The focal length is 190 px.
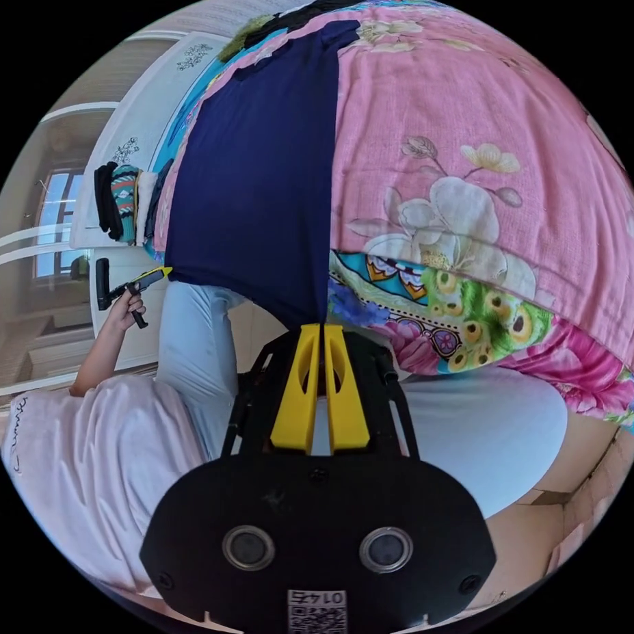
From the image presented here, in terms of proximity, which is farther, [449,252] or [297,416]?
[449,252]

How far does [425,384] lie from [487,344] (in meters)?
0.091

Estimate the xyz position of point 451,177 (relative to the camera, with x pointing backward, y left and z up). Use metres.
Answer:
(-0.101, -0.100, 0.106)

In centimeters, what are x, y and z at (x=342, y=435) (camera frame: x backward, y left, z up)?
(-5.9, -0.9, -4.1)

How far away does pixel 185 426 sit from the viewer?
0.199m

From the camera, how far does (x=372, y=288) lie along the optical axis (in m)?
0.189

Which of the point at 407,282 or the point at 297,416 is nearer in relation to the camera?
the point at 297,416

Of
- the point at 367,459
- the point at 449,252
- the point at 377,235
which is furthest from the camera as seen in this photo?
the point at 377,235

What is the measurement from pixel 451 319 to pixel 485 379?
88 mm

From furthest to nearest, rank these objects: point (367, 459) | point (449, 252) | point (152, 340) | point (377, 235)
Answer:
1. point (152, 340)
2. point (377, 235)
3. point (449, 252)
4. point (367, 459)

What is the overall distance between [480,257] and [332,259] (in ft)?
0.459

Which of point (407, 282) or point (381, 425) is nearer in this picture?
point (381, 425)

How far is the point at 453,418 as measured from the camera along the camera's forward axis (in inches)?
5.86

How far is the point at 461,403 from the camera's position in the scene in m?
0.155

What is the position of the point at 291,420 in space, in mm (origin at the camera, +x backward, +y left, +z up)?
(-64, 10, -38)

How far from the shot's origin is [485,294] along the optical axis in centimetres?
11.8

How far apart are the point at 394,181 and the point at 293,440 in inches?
7.23

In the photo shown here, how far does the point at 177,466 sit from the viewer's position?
0.470 ft

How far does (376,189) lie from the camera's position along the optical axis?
139 millimetres

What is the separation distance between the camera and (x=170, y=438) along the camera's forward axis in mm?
165

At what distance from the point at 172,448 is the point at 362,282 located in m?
0.294

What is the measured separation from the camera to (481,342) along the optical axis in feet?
0.460

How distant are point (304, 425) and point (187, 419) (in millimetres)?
260
